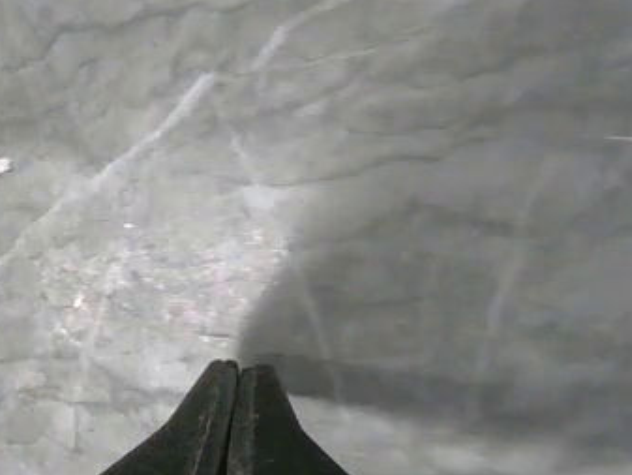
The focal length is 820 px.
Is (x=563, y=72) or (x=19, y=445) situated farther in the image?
(x=19, y=445)

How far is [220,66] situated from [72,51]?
2.7cm

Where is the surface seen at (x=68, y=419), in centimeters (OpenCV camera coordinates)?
(-5.3, 3.9, 17.0)

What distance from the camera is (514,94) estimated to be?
126 mm

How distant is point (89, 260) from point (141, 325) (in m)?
0.02

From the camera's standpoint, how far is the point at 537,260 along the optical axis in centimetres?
13.4

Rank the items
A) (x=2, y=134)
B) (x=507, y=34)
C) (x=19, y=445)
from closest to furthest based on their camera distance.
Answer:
(x=507, y=34) → (x=2, y=134) → (x=19, y=445)

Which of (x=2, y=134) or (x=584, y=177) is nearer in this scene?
(x=584, y=177)

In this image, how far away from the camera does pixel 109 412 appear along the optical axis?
0.17 meters

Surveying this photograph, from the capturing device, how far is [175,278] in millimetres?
151

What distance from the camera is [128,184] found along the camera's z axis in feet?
0.48

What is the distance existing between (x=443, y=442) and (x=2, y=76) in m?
0.10

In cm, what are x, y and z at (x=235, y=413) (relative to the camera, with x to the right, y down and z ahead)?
(-1.1, 2.5, 11.2)

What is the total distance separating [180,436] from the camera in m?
0.10

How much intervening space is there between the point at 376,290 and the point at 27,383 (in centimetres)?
8.0

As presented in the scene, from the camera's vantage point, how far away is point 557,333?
0.451ft

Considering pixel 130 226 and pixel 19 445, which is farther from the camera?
pixel 19 445

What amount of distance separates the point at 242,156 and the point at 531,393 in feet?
0.21

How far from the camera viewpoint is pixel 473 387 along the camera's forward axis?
0.14 metres

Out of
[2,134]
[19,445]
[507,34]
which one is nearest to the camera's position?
[507,34]

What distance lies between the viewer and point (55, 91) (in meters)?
0.14

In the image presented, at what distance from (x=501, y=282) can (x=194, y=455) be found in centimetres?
6.4

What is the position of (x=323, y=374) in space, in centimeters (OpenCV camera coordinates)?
(0.1, 2.6, 15.1)
